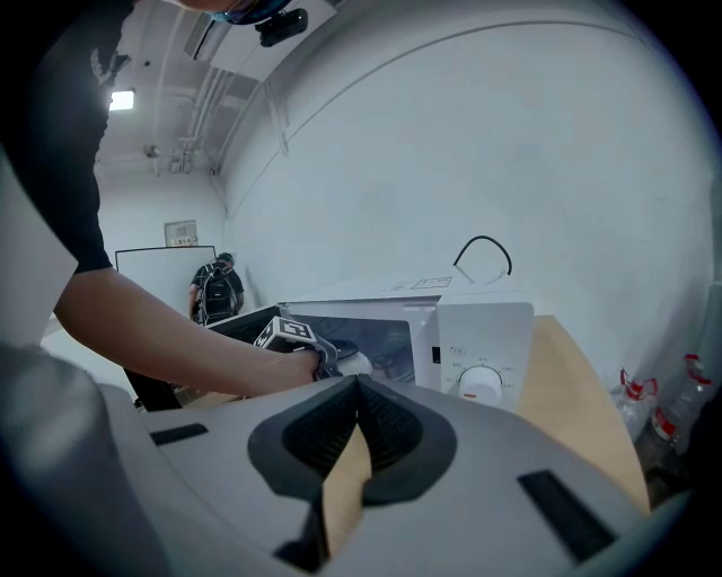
### depth check: the dial at (482,387) beyond the point at (353,277)? Reply YES or NO.
NO

### Which is nearer in depth, the point at (323,269) or the point at (380,334)?
It looks like the point at (380,334) is nearer.

### please estimate depth for the point at (370,331)
A rough figure will do.
Somewhere near 56 centimeters.

### From the camera, how far is the point at (417,316)? A rough figure will do.
I'd say 18 centimeters.

### Please tell me whether the point at (280,224) or the point at (454,295) is farther from the camera.
The point at (280,224) is further.

